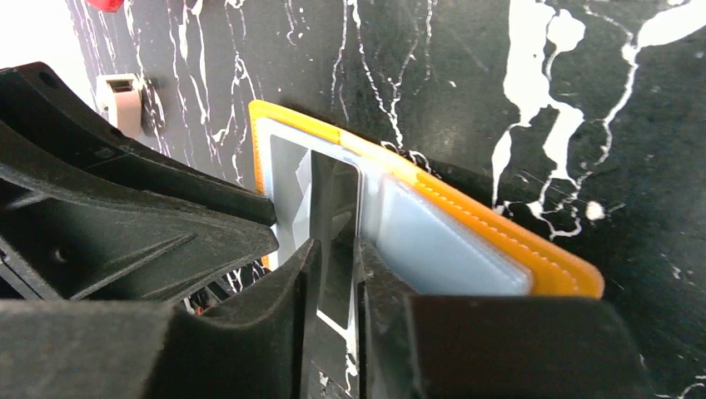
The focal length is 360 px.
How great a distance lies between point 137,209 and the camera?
0.440ft

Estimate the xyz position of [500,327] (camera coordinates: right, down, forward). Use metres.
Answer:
(0.013, 0.011, 0.032)

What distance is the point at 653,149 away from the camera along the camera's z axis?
0.077 m

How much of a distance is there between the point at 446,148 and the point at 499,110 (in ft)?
0.066

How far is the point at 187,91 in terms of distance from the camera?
0.808ft

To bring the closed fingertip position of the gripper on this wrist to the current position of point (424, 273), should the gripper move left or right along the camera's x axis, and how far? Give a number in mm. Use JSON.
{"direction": "right", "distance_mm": 31}

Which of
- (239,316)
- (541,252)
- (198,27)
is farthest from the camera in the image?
(198,27)

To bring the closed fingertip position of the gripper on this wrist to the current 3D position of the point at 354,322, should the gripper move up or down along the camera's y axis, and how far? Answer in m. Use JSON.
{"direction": "down", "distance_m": 0.039}

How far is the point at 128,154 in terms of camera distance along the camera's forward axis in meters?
0.158

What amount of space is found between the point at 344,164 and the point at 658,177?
92 mm

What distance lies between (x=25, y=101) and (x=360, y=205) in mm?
139

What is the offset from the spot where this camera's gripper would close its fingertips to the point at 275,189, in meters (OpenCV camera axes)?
(-0.030, -0.024, 0.028)

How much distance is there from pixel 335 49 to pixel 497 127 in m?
0.069

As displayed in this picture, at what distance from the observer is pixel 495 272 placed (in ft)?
0.316

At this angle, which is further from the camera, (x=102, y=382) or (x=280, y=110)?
(x=280, y=110)

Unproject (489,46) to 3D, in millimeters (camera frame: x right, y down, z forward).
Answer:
(36, -42, 95)

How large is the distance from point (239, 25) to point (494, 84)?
13.7 cm

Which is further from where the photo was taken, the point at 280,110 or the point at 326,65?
the point at 280,110

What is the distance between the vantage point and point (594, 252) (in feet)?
0.298

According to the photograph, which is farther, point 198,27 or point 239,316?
point 198,27

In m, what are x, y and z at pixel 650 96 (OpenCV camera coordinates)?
(0.062, -0.023, 0.075)

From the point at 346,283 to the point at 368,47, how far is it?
0.326 feet

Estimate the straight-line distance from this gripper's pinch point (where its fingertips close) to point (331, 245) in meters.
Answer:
0.012

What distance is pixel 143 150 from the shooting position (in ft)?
0.544

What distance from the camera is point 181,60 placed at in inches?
9.41

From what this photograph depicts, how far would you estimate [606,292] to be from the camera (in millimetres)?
91

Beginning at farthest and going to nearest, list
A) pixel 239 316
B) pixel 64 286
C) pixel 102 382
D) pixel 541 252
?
pixel 64 286 > pixel 541 252 > pixel 239 316 > pixel 102 382
